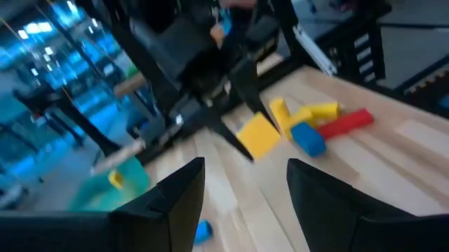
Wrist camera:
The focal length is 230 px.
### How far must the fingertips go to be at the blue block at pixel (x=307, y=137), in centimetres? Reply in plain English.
About 29.1 cm from the blue block at pixel (x=307, y=137).

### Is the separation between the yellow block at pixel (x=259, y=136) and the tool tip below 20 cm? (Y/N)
Y

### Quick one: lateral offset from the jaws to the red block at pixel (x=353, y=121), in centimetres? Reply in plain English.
19.8 cm right, more or less.

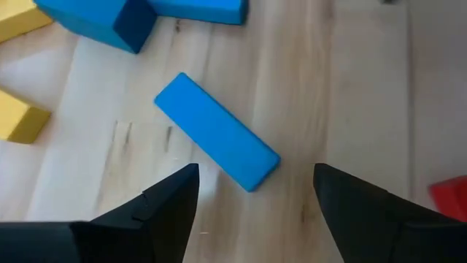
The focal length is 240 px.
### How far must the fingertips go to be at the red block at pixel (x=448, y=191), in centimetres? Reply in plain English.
About 9.4 cm from the red block at pixel (x=448, y=191).

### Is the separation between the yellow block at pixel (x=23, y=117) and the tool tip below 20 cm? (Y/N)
Y

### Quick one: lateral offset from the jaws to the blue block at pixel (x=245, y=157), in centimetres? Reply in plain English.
0.5 cm left, more or less.

